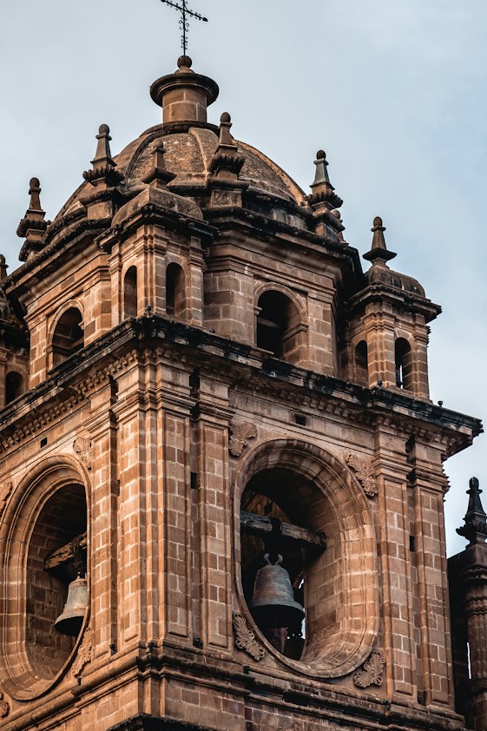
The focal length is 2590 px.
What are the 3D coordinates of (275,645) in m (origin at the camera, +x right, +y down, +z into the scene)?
(0.51, 4.45, 41.22)

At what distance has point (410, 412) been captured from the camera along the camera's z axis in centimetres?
4231

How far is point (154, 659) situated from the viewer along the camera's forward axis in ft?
122

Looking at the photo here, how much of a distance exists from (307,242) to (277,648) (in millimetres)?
7096

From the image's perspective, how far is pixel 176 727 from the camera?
119 feet

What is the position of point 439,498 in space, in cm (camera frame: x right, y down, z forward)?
(320, 218, 4239)

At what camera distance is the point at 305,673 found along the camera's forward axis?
129ft

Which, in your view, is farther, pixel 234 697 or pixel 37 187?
pixel 37 187

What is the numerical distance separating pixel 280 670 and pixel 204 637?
162 cm

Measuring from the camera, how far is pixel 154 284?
40316 mm

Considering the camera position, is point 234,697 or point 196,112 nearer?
point 234,697

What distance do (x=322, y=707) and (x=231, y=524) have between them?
10.1 feet

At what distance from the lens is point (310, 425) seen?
41.4m

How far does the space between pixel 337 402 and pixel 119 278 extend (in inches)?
159

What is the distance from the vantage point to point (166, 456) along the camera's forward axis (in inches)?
1526

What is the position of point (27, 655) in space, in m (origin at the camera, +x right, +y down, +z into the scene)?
(-3.46, 4.65, 41.54)

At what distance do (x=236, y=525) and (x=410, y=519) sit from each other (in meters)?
3.68

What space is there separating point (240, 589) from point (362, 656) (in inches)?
95.1

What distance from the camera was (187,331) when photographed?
130 ft

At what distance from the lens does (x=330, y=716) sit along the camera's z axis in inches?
1541
